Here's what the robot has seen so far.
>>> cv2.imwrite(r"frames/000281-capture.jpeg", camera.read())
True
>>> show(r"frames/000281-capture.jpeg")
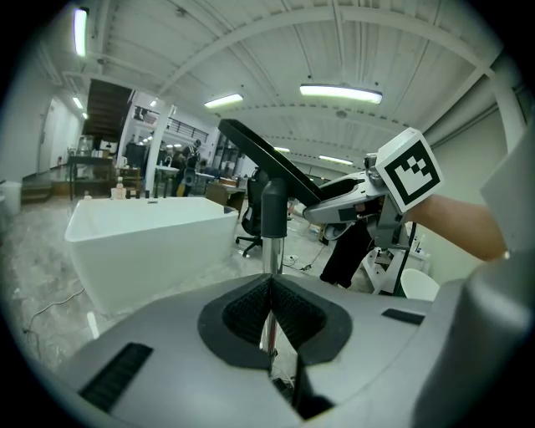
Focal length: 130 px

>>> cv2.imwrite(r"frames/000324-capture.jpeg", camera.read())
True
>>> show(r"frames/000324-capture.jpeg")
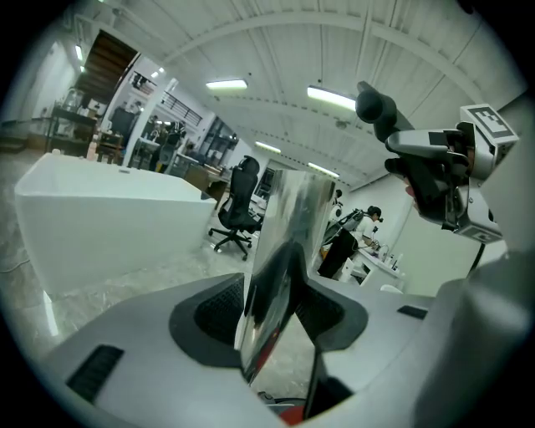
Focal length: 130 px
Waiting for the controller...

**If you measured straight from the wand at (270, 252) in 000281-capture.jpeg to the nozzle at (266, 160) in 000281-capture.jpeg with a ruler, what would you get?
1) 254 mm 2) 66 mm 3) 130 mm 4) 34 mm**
3

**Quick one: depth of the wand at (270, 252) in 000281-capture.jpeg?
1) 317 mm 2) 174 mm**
2

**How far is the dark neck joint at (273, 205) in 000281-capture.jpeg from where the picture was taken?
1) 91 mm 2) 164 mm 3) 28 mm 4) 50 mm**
2

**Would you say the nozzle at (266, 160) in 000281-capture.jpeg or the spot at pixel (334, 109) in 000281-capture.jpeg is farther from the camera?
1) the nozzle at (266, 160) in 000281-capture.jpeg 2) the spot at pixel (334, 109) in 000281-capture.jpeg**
2

